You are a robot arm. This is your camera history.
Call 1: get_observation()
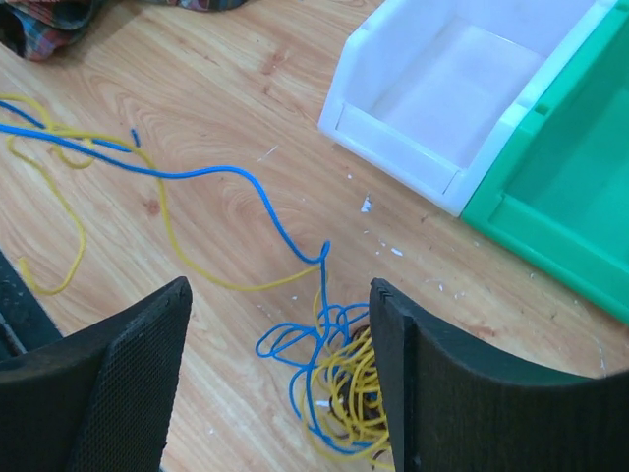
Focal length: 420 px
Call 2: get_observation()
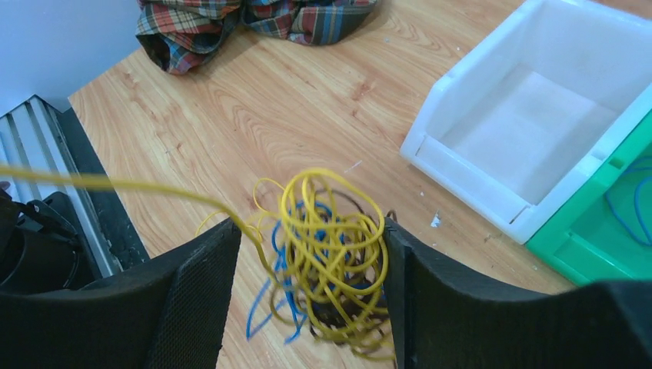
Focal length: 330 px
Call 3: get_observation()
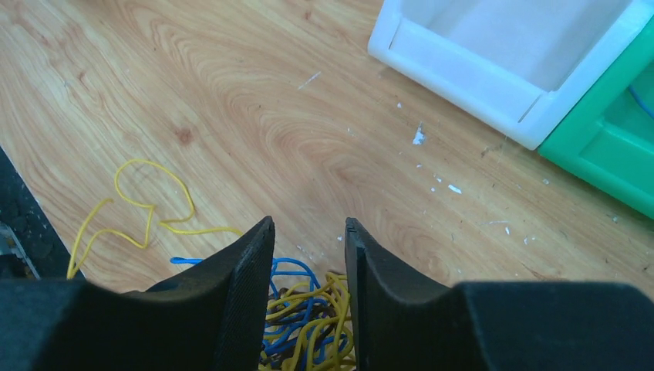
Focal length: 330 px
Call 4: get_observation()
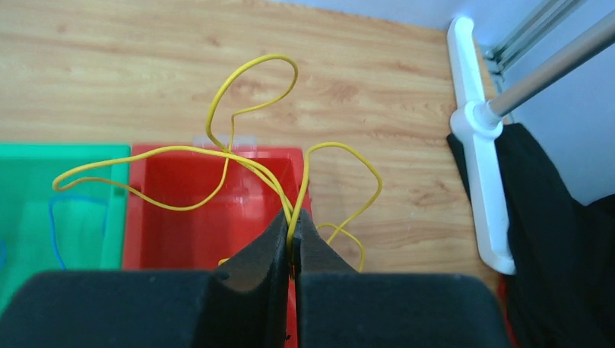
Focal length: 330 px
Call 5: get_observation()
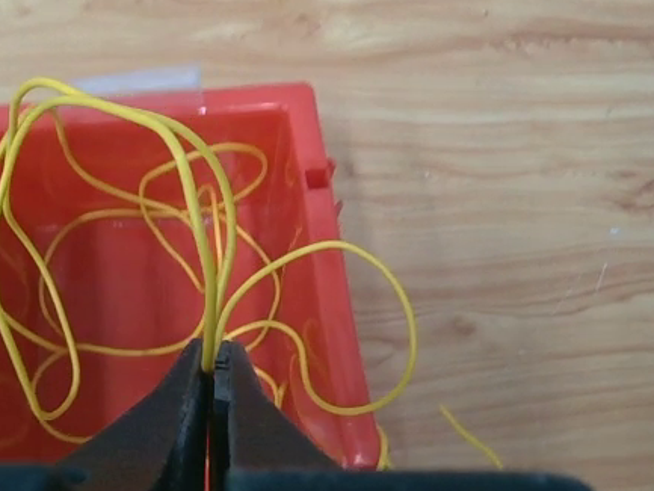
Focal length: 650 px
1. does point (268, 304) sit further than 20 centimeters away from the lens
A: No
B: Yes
B
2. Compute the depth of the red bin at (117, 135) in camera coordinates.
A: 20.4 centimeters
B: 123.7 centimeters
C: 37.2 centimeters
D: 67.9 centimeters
A
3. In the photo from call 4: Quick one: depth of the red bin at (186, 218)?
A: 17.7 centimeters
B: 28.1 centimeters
B
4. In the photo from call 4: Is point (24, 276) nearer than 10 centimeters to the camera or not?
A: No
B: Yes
A
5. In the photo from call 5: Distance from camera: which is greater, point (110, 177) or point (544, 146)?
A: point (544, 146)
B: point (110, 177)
A
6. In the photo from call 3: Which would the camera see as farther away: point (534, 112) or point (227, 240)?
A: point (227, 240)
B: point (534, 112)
A
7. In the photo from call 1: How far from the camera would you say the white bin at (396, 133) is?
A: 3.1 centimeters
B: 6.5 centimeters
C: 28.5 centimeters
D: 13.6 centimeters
C
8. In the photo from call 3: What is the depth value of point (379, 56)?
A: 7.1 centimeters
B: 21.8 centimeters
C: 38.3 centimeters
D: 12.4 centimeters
B
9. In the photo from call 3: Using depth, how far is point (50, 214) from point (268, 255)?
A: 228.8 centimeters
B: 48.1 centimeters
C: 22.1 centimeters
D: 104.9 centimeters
C
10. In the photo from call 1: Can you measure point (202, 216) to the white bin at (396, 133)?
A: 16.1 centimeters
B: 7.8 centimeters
A
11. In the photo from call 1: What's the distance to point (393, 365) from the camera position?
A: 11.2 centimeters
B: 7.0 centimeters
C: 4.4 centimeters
A
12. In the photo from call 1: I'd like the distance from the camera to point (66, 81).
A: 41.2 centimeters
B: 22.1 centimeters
A
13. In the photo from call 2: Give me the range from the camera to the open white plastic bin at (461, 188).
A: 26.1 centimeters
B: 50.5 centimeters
A
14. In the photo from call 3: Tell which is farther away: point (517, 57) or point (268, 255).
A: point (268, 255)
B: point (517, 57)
B
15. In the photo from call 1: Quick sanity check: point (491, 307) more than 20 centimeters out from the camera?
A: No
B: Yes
B
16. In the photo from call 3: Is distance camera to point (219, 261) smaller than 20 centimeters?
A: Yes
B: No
A
